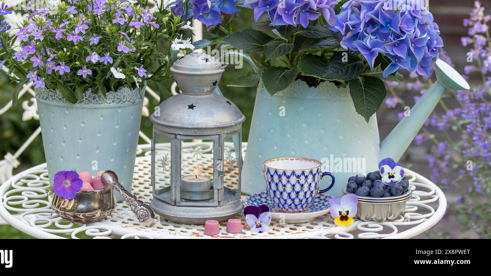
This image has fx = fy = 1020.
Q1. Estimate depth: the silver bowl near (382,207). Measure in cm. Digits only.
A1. 127.7

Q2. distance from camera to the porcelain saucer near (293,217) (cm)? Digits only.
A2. 127.8

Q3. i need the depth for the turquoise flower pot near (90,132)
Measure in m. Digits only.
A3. 1.302

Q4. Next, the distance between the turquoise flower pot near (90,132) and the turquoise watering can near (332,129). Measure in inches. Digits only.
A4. 12.2

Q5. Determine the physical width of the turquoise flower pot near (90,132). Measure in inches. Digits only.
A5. 4.9

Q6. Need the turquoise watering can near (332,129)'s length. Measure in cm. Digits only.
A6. 31.4

